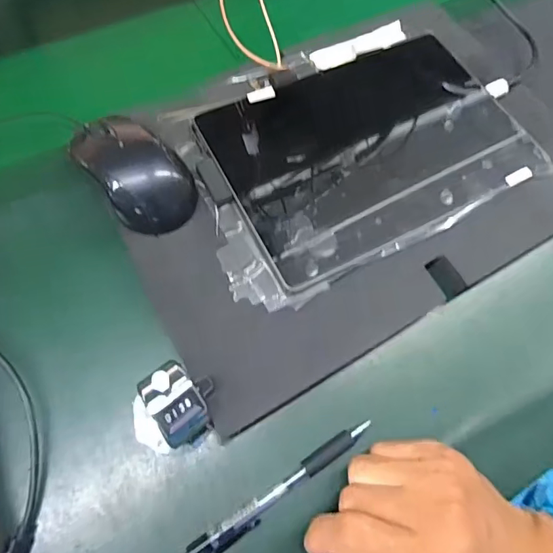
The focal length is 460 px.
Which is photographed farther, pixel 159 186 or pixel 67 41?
pixel 67 41

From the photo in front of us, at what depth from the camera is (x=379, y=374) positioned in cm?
35.6

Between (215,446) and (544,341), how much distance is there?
0.836 feet

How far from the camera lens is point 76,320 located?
0.344 m

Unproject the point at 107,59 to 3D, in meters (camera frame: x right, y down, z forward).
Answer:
(-0.289, -0.372, 0.717)

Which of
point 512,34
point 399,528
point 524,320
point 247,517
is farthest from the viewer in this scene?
point 512,34

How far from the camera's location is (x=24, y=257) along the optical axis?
34.8 centimetres

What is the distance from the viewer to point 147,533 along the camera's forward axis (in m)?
0.299

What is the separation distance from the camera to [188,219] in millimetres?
345

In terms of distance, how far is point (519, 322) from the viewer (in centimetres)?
37.7

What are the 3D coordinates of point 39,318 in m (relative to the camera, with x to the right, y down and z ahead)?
(-0.175, 0.028, 0.335)

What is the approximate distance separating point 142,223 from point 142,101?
56.1cm

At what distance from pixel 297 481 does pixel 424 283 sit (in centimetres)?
15.7

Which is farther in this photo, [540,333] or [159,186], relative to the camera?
[540,333]

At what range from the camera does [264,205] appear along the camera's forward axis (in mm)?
822

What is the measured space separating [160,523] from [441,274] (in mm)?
255

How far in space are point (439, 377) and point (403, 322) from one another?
6.0 cm

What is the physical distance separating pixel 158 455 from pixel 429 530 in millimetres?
161

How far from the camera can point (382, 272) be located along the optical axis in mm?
341

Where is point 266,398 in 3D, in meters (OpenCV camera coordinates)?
(-0.008, 0.074, 0.315)

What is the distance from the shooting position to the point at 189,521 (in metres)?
0.304

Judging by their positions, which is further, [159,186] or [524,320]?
[524,320]

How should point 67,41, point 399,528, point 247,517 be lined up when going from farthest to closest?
point 67,41 → point 247,517 → point 399,528
